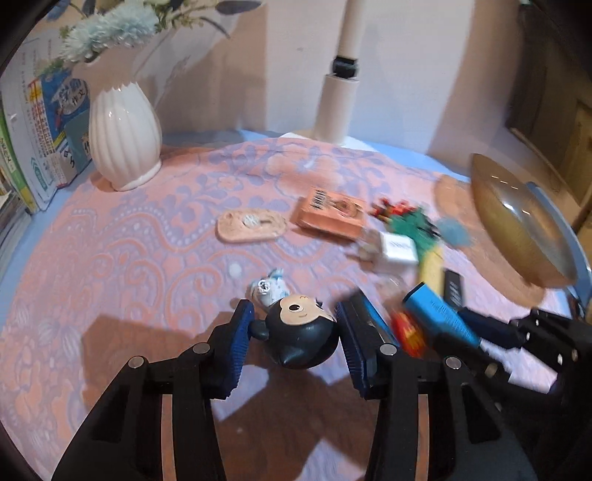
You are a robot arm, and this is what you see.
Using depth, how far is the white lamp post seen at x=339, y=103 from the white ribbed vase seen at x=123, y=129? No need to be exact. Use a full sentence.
distance from the white lamp post seen at x=339, y=103 to the white ribbed vase seen at x=123, y=129 is roughly 0.25 m
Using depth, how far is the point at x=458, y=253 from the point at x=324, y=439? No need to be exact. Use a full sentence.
distance from the point at x=458, y=253 to the point at x=324, y=439 is roughly 0.22 m
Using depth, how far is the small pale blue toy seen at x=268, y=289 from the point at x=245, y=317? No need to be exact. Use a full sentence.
distance from the small pale blue toy seen at x=268, y=289 to the point at x=245, y=317 is roughly 0.03 m
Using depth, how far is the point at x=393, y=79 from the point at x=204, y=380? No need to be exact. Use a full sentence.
distance from the point at x=393, y=79 to the point at x=204, y=380 is roughly 0.45 m
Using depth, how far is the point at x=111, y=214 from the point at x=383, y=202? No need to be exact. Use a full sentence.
distance from the point at x=111, y=214 to the point at x=383, y=202 is roughly 0.28 m
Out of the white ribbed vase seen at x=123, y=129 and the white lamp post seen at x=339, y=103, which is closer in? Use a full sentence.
The white ribbed vase seen at x=123, y=129 and the white lamp post seen at x=339, y=103 differ in depth, and the closer of them is the white ribbed vase.
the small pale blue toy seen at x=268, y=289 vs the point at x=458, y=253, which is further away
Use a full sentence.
Of the small pale blue toy seen at x=268, y=289 and the point at x=458, y=253, the more remote from the camera is the point at x=458, y=253.
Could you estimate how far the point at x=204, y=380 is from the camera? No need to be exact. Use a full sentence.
The distance from the camera to the point at x=204, y=380 is 0.06 m.
